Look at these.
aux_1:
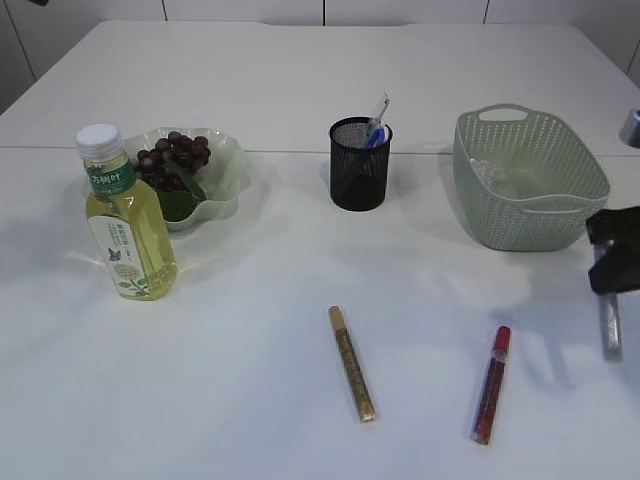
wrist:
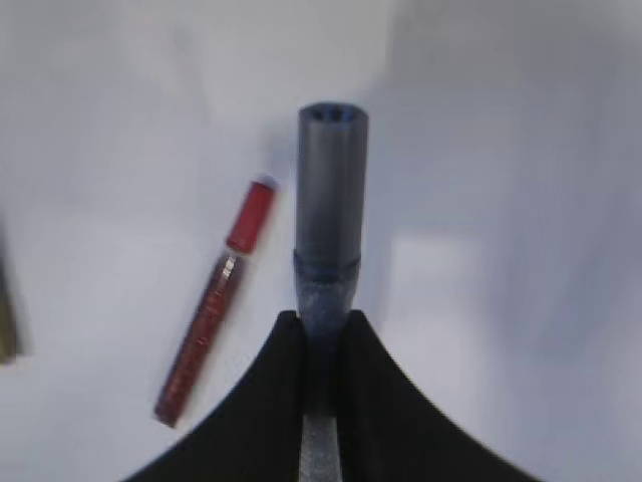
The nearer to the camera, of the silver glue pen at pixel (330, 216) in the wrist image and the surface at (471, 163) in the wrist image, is the silver glue pen at pixel (330, 216) in the wrist image.
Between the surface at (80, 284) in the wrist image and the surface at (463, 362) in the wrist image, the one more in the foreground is the surface at (463, 362) in the wrist image.
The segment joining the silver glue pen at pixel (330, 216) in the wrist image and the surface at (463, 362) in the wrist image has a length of 162 millimetres.
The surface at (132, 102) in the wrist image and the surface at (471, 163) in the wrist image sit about 170 millimetres from each other.
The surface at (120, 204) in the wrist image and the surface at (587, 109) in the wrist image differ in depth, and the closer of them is the surface at (587, 109) in the wrist image.
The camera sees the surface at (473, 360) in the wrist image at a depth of 222 millimetres.
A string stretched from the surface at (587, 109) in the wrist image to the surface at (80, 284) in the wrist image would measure 261 millimetres.
